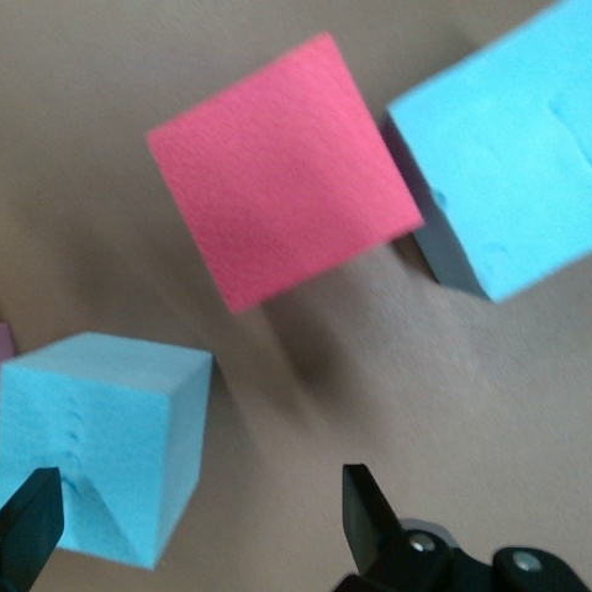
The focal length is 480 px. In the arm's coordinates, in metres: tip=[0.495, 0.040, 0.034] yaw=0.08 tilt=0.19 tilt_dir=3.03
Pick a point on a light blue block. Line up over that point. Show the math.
Light blue block: pixel (512, 135)
Where the gripper would land: (225, 430)
Gap right in the picture ≈ 0.089 m
Gap up in the picture ≈ 0.103 m
Picture right, in the arm's axes = (cos(yaw), sin(yaw)) = (cos(0.08), sin(0.08)) = (0.997, 0.080)
Picture up, in the arm's axes = (-sin(yaw), cos(yaw)) = (-0.080, 0.997)
Move = gap right × picture right + gap up × picture up = 0.089 × (0.997, 0.080) + 0.103 × (-0.080, 0.997) = (0.080, 0.110) m
Target = tip + move = (0.495, 0.040) + (0.080, 0.110) = (0.575, 0.150) m
Length of the move = √(0.080² + 0.110²) = 0.136 m
Lined up to begin with (within 0.02 m)? 0.136 ≥ 0.02, so no
